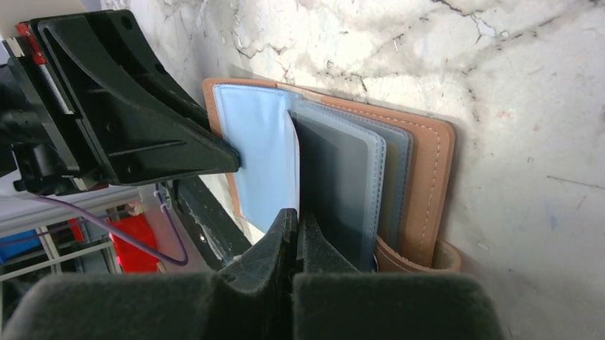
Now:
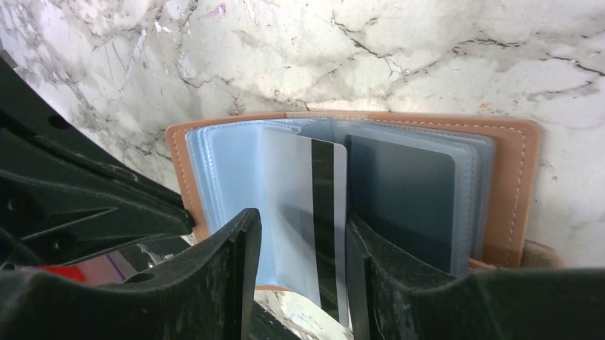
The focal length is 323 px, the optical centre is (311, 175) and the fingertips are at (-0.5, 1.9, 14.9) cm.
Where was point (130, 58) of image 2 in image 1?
[193, 27]
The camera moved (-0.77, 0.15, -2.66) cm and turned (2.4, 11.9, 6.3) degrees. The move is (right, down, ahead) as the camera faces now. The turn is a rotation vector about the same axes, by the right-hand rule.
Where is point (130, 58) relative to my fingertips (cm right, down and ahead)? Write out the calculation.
Same point in image 1: (193, 27)
Lens distortion: small
Without the rotation = (193, 27) rotated by (-2.4, -11.9, -6.3) degrees = (96, 47)
Shift in x = 96 - 130 = -34 px
Pixels from centre = 96 - 311 = -215 px
Depth = (focal length × move right - pixels from centre × move ahead) / shift = (323 × (-0.77) - (-215) × (-2.66)) / (-34) = (-248.71 - 571.9) / (-34) = -820.61 / (-34) = 24.1 cm
Right of the camera ≈ -13.7 cm
Down from the camera ≈ -8.9 cm
Offset = (right, down, depth) - fingertips = (-13.7, -8.9, 24.1) - (-0.5, 1.9, 14.9) = (-13.2, -10.8, 9.2) cm
Between the fingers? no
